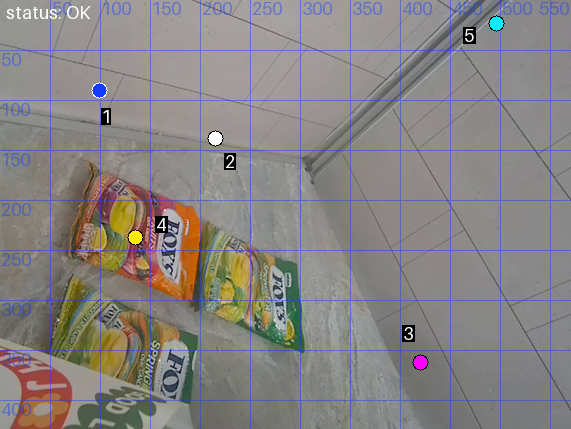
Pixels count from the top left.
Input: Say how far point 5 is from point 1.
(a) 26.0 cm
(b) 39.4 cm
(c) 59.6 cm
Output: (c)
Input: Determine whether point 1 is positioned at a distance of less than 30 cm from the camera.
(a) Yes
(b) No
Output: (b)
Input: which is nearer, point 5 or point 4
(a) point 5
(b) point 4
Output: (b)
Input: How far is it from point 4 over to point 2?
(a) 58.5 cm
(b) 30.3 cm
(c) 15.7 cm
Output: (b)
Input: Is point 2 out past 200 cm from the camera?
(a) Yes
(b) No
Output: (b)
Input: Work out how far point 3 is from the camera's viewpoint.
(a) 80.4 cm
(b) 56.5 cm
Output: (a)
